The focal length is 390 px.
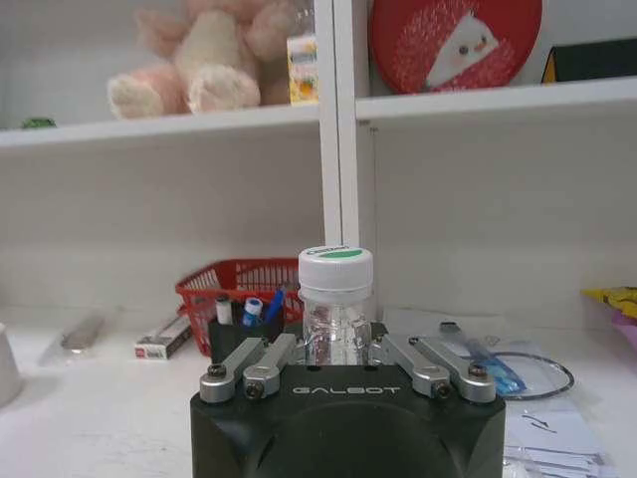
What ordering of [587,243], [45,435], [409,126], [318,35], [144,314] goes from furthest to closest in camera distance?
1. [144,314]
2. [587,243]
3. [409,126]
4. [45,435]
5. [318,35]

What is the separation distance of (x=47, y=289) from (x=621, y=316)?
106.2 centimetres

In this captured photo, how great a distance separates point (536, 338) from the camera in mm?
599

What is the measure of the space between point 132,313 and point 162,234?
0.593 ft

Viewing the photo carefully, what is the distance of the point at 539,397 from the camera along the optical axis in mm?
428

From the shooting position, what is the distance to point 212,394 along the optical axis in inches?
4.64

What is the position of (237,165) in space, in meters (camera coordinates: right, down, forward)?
(-0.136, -0.134, 0.693)

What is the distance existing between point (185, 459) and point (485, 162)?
56.6 centimetres

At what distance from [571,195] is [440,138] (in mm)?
215

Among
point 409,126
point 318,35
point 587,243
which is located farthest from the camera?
point 587,243

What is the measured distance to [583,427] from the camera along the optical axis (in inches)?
15.33

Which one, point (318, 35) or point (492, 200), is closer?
point (318, 35)

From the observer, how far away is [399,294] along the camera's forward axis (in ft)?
2.23

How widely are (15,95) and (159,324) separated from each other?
0.54 m

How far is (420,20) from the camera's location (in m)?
0.51

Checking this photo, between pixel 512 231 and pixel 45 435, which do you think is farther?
pixel 512 231

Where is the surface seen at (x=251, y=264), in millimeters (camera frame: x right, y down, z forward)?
(-115, 43, 715)

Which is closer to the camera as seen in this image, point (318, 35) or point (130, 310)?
point (318, 35)

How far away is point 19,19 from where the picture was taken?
0.73 metres

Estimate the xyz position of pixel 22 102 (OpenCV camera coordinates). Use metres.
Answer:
(-0.578, -0.276, 0.766)

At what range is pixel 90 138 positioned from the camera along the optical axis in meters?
0.48

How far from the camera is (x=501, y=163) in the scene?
1.966 feet

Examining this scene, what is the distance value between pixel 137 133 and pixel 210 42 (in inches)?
6.78
